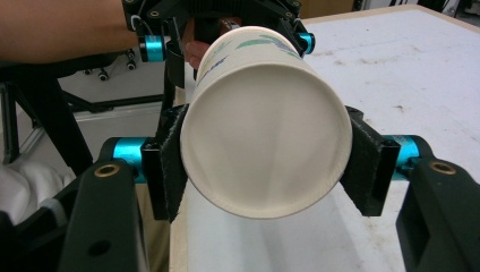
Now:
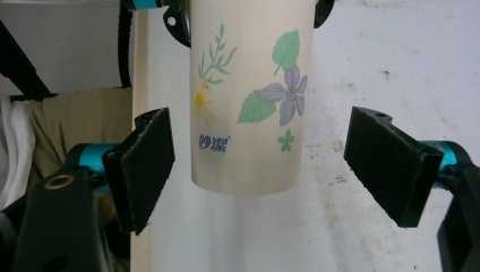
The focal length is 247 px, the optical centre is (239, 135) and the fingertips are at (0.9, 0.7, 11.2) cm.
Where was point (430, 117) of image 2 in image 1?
[458, 137]
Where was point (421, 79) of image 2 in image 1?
[437, 108]
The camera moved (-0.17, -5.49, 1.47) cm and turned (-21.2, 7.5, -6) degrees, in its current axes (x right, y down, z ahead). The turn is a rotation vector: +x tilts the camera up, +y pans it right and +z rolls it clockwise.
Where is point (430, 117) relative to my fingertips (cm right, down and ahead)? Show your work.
Match in image 1: (458, 137)
Lens distortion: small
Corrected for the turn = (458, 137) rotated by (21.2, -7.5, 6) degrees = (418, 67)
Disparity in y = 67 - 117 = -50 px
Pixels from centre = 67 - 135 = -68 px
Depth = (focal length * move down - pixels from centre * move ahead) / disparity = (247 * (-5.49) - (-68) * 1.47) / (-50) = (-1356.03 - (-99.96)) / (-50) = -1256.07 / (-50) = 25.1 cm
Right of the camera ~ 19.6 cm
Down from the camera ~ -1.9 cm
Offset = (right, down, depth) - fingertips = (19.6, -1.9, 25.1) - (0.9, 0.7, 11.2) = (18.7, -2.6, 13.9) cm
If I closed now, would that point be between the fingertips? no
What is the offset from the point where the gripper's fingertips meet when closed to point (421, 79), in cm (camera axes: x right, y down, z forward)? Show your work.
Match in image 1: (437, 108)
Lens distortion: small
Corrected for the turn = (437, 108) rotated by (21.2, -7.5, 6) degrees = (410, 35)
Disparity in y = 35 - 79 = -44 px
Pixels from centre = 35 - 135 = -100 px
Depth = (focal length * move down - pixels from centre * move ahead) / disparity = (247 * (-5.49) - (-100) * 1.47) / (-44) = (-1356.03 - (-147)) / (-44) = -1209.03 / (-44) = 27.5 cm
Right of the camera ~ 20.5 cm
Down from the camera ~ -6.3 cm
Offset = (right, down, depth) - fingertips = (20.5, -6.3, 27.5) - (0.9, 0.7, 11.2) = (19.6, -7.0, 16.3) cm
If I closed now, would that point be between the fingertips? no
